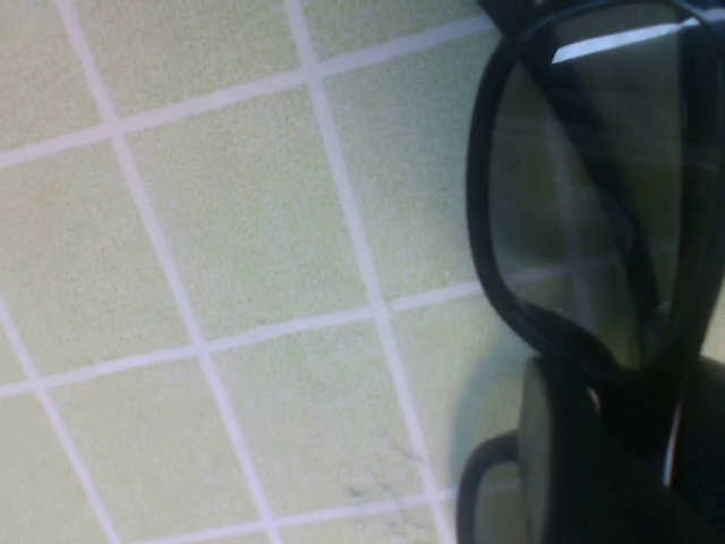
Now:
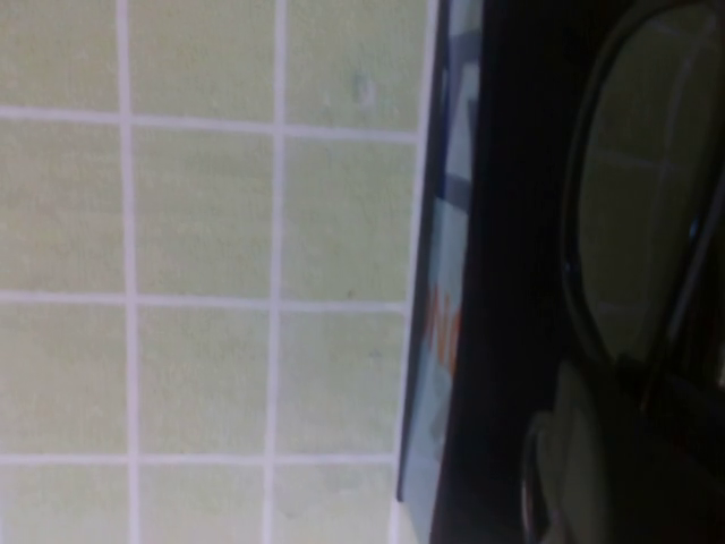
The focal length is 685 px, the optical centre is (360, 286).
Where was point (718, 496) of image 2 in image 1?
on the gripper
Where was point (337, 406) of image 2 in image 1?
out of view
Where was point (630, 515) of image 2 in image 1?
on the gripper
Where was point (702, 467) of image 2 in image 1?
on the gripper
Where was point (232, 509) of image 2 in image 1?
out of view
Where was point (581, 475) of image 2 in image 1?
on the gripper
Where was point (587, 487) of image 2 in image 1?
on the gripper
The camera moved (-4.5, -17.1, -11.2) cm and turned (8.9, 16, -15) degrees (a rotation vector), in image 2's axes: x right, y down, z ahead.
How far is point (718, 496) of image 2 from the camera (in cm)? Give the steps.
Same point in image 1: it moves with the camera, so can't triangulate
Estimated depth ≈ 7.9 cm
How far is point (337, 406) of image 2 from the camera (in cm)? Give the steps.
Same point in image 1: out of view, so can't triangulate
Estimated depth ≈ 20.7 cm
